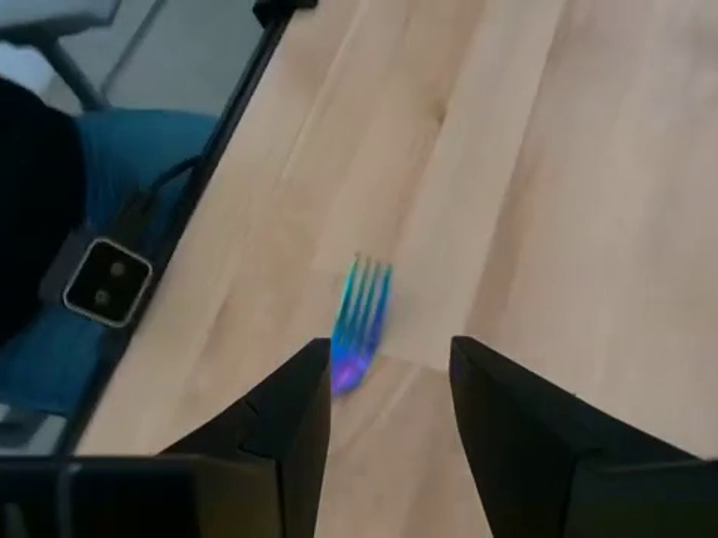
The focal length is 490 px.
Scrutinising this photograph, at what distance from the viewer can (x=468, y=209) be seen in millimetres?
238

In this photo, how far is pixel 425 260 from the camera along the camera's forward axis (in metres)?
0.235

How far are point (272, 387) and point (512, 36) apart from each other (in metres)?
0.266

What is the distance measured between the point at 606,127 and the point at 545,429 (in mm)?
208

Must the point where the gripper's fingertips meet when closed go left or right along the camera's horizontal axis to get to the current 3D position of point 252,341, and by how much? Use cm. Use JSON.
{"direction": "left", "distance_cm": 6.5}

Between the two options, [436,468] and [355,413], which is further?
[355,413]

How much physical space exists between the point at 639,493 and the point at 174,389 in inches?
9.83

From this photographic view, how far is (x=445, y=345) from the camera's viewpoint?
0.215 metres

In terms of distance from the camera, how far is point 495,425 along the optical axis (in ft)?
0.267

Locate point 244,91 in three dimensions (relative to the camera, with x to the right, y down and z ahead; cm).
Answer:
(-8.1, -12.6, 34.2)

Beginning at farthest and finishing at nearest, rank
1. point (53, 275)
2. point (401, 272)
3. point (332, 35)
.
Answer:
point (332, 35), point (53, 275), point (401, 272)

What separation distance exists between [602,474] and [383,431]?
0.163 metres

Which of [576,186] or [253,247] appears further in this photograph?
[253,247]

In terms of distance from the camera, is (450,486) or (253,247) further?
(253,247)

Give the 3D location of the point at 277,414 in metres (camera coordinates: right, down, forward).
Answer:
(-0.012, 0.021, 0.068)

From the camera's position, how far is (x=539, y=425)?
0.067 m

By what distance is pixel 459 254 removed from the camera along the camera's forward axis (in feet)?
0.755

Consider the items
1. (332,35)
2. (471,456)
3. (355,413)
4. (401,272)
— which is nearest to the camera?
(471,456)

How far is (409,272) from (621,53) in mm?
154

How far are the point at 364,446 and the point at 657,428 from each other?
0.113 metres

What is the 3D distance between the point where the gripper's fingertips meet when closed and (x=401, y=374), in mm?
112

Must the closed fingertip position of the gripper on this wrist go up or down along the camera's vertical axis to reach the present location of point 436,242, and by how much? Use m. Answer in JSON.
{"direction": "up", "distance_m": 0.032}

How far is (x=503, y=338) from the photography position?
0.680ft

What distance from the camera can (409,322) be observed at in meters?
0.226

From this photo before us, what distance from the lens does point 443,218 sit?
9.49 inches

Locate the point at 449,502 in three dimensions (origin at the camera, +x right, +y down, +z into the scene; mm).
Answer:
(35, 92, 189)

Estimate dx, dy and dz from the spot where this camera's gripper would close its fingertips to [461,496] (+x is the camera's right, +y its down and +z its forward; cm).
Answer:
(3.1, 7.0, 7.9)
